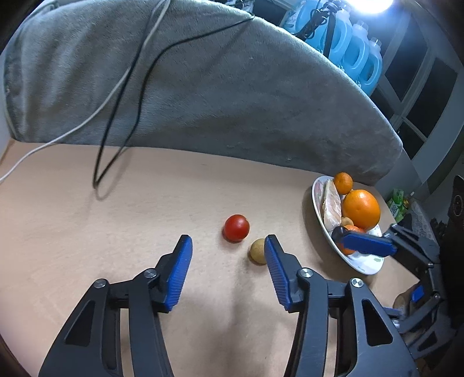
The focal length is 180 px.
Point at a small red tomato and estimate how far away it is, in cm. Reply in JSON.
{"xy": [235, 229], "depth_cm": 15.8}
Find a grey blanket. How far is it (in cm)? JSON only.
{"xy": [247, 90], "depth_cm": 17.6}
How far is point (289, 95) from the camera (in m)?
0.186
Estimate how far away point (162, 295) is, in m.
0.062
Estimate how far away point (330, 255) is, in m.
0.200
